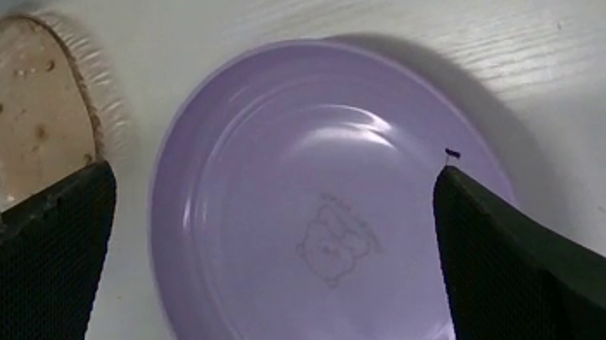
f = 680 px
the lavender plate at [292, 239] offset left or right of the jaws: 0.2 cm right
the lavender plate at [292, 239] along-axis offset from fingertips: 8.0 cm
